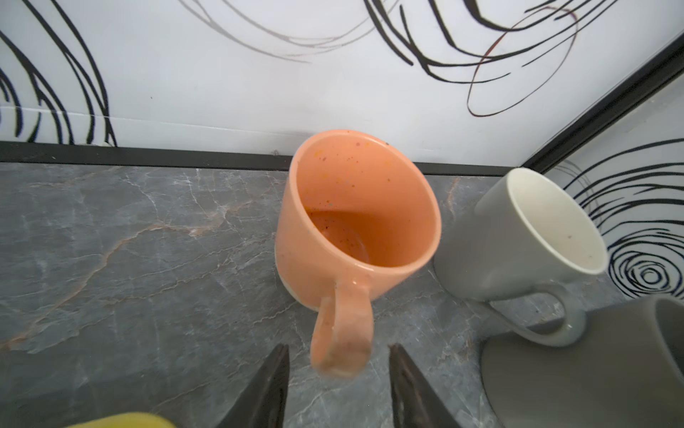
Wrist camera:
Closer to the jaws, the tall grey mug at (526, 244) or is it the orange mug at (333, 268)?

the orange mug

